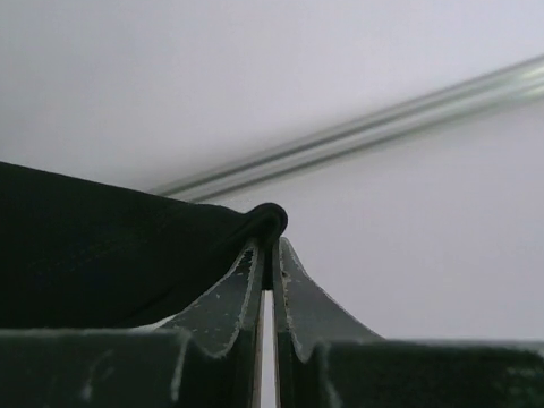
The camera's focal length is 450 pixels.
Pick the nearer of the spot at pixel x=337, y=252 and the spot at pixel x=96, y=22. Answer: spot at pixel x=96, y=22
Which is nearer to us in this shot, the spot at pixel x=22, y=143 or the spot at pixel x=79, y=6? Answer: spot at pixel x=79, y=6
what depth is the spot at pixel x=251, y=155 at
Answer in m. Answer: 0.558
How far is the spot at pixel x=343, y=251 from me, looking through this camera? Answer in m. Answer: 0.483
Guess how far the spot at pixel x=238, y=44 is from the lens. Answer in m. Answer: 0.430
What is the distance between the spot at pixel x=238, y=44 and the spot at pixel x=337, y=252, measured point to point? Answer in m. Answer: 0.239
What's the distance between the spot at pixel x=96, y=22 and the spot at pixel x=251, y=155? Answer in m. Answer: 0.232
